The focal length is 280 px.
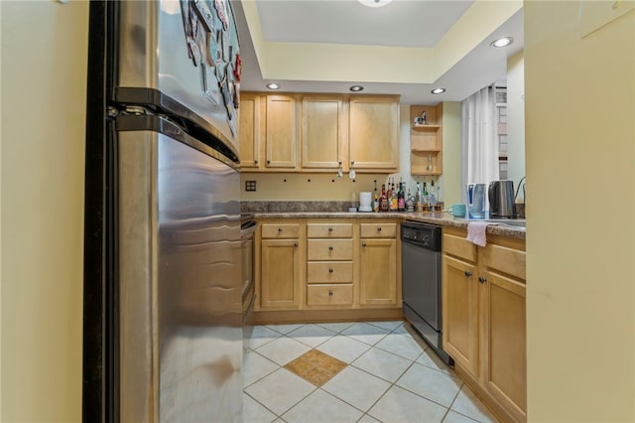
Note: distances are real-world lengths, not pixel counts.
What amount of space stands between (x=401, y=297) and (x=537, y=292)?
1817 mm

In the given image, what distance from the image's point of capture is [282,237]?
2.48 meters

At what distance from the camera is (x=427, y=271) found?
2.02 meters

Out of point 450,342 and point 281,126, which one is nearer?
point 450,342

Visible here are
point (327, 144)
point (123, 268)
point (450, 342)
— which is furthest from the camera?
point (327, 144)

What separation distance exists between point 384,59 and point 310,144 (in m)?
1.05

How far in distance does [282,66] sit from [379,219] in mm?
1642

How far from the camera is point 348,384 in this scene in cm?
161

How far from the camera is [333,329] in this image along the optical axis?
2395 millimetres

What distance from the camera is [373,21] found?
7.42 ft

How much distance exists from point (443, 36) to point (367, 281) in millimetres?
2247

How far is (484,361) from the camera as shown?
4.54 feet

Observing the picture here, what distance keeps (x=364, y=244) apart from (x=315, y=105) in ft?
4.83

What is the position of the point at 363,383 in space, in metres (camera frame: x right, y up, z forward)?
(0.27, -0.99, 1.61)

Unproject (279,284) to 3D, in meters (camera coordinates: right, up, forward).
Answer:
(-0.34, -0.64, 2.47)

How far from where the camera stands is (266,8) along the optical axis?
6.92 ft

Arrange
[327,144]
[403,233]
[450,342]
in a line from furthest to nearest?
[327,144], [403,233], [450,342]

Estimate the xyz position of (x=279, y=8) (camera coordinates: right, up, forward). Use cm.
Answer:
(-29, 152, 210)

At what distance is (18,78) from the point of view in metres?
0.33

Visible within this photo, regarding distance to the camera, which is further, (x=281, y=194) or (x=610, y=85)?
(x=281, y=194)

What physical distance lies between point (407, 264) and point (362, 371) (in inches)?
37.6

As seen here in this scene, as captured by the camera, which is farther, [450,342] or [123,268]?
[450,342]

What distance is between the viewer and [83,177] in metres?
0.42
